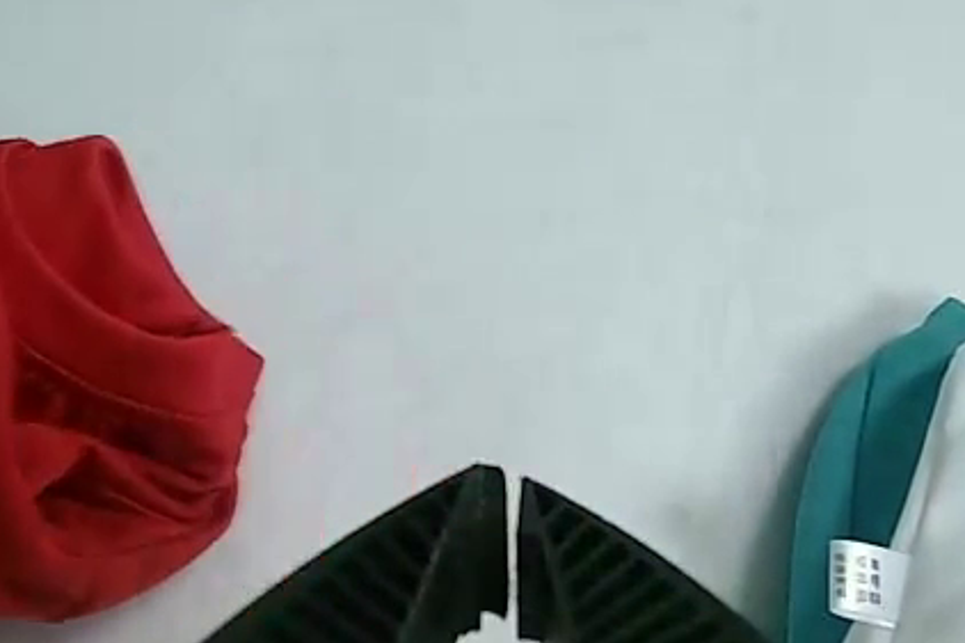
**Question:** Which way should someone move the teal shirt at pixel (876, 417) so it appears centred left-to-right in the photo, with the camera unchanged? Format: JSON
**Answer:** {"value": "left"}

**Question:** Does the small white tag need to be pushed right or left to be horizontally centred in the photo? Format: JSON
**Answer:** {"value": "left"}

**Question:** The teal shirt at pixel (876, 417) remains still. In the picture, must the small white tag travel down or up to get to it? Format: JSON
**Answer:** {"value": "up"}

